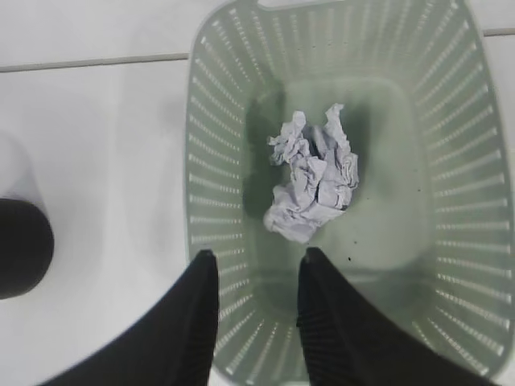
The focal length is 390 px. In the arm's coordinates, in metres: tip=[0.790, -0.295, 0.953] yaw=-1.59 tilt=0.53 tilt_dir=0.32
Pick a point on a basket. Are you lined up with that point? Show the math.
Basket: pixel (218, 145)
Spot straight below the gripper: (291, 230)
Gap right in the picture ≈ -0.045 m
Gap up in the picture ≈ 0.055 m
Picture right, in the arm's axes = (cos(yaw), sin(yaw)) = (cos(-1.59), sin(-1.59)) = (-0.019, -1.000)
Picture up, in the arm's axes = (-sin(yaw), cos(yaw)) = (1.000, -0.019)
Move = gap right × picture right + gap up × picture up = -0.045 × (-0.019, -1.000) + 0.055 × (1.000, -0.019) = (0.056, 0.044) m
New position = tip + move = (0.790, -0.295) + (0.056, 0.044) = (0.846, -0.251) m
Distance to move = √(0.056² + 0.044²) = 0.071 m
Lined up (within 0.02 m)? 0.071 ≥ 0.02, so no
